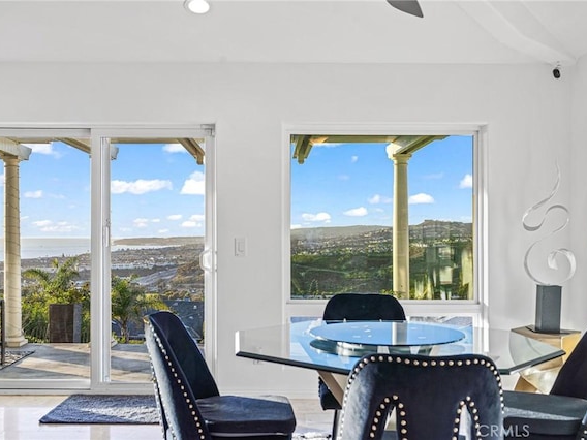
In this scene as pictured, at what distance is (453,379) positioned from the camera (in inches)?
55.8

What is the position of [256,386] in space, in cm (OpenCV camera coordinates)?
(-25, 112, 374)

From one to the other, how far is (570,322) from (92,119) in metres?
3.47

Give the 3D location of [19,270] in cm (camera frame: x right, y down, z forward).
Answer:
(-196, 36, 397)

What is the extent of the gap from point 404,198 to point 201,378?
85.1 inches

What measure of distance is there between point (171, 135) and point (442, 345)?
251cm

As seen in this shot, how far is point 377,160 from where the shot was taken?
3.95 metres

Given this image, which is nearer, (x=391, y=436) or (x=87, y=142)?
(x=391, y=436)

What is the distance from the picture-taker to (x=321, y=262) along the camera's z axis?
395 centimetres

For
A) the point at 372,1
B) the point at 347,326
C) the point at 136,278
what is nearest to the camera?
the point at 347,326

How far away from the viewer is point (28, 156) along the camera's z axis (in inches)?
157

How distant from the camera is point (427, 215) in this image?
13.0ft

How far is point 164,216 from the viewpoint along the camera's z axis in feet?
12.9

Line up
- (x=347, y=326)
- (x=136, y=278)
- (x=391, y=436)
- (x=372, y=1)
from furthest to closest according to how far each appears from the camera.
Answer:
(x=136, y=278) → (x=372, y=1) → (x=347, y=326) → (x=391, y=436)

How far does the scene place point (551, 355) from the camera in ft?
6.55

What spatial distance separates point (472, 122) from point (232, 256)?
1860 millimetres

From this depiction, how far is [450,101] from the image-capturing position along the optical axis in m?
3.78

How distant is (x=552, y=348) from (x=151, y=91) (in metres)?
2.86

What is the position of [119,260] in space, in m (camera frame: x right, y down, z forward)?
(-1.23, 0.29, 3.92)

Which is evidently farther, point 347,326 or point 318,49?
point 318,49

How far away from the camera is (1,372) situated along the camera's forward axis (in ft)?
12.9

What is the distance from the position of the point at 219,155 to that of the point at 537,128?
215 cm
